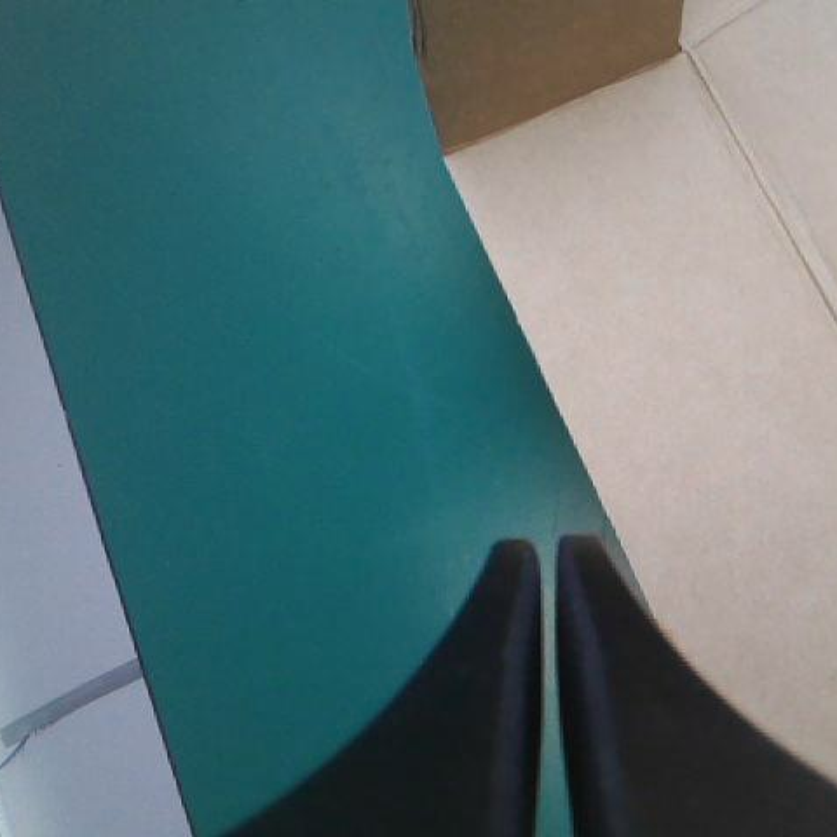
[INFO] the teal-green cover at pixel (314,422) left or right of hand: left
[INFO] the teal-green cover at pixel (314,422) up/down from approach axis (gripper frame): down by 9 centimetres
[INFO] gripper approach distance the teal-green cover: 26 centimetres
